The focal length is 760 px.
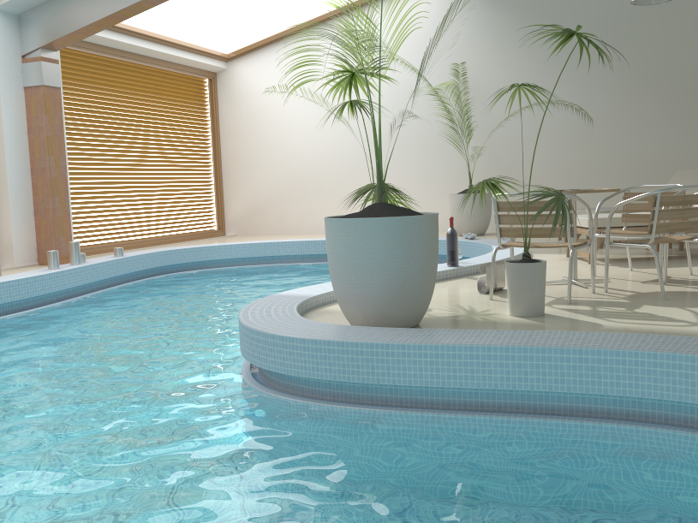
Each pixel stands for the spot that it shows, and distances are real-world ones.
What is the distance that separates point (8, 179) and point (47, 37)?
1.77 m

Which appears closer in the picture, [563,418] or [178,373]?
[563,418]

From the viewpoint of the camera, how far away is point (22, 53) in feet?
30.5

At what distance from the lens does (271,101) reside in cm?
1362

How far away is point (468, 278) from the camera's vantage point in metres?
6.43

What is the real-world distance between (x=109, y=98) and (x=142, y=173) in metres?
1.32

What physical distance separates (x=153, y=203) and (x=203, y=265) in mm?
2386

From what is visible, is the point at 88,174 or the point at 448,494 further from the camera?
the point at 88,174

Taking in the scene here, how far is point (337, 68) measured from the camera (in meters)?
13.1

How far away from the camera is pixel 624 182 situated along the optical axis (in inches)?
458

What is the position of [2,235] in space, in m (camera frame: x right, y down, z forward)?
(-4.18, -0.31, 9.24)

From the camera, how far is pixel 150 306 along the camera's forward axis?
7.38 m

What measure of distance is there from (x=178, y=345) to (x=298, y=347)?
6.22 feet

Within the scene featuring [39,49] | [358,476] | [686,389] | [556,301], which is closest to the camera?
[358,476]

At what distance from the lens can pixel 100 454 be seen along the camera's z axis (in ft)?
10.5

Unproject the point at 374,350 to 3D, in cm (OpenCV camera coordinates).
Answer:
(12, 42, 360)

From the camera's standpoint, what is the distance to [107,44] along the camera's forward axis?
36.3 ft

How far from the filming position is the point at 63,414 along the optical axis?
12.5 ft

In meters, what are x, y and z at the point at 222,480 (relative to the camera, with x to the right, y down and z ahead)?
(-0.47, 0.82, 2.85)

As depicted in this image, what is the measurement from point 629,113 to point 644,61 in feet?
2.60

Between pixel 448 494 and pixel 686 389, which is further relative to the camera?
pixel 686 389

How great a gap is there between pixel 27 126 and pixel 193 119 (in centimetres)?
457

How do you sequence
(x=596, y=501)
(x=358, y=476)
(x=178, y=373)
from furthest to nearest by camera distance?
(x=178, y=373) → (x=358, y=476) → (x=596, y=501)
